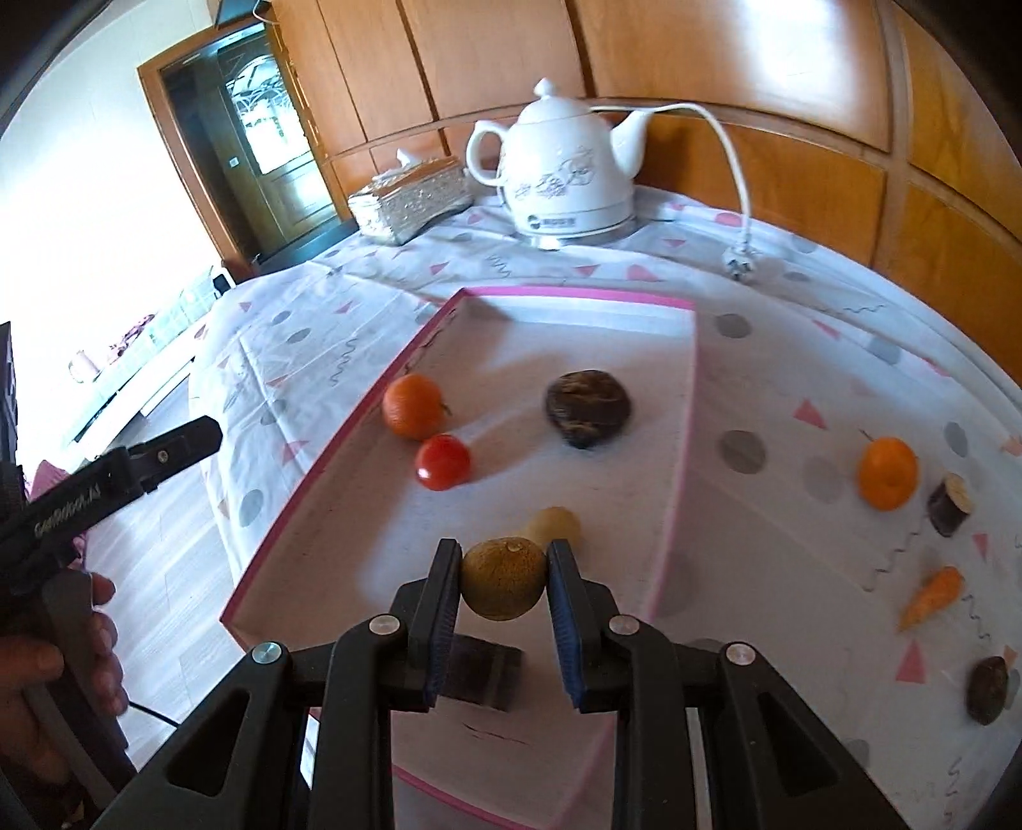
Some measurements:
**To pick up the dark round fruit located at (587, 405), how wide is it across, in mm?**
I'd put it at 42 mm.

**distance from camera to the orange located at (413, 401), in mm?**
It's roughly 220 mm from the lens.

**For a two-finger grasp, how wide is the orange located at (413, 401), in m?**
Something like 0.038 m.

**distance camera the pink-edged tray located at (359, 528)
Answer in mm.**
The pink-edged tray located at (359, 528) sits about 208 mm away.

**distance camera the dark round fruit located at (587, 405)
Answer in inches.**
Looks like 7.8 in.

